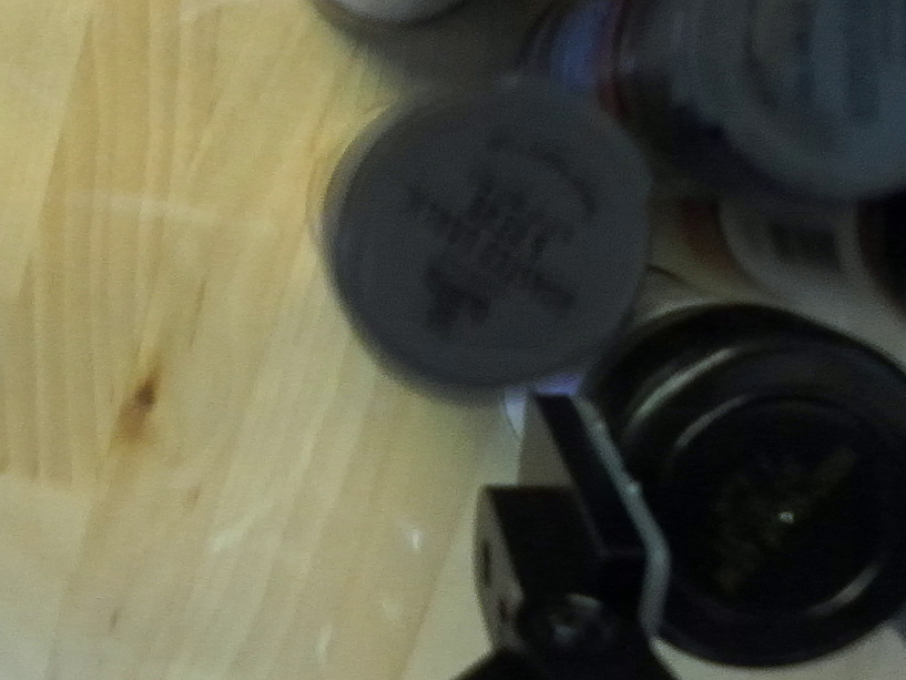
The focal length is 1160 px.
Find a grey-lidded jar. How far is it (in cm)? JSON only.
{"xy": [488, 235], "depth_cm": 15.2}
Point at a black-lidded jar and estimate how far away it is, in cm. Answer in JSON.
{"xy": [773, 488], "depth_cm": 15.4}
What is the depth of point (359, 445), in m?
0.276
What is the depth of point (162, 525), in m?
0.279
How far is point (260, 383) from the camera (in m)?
0.271
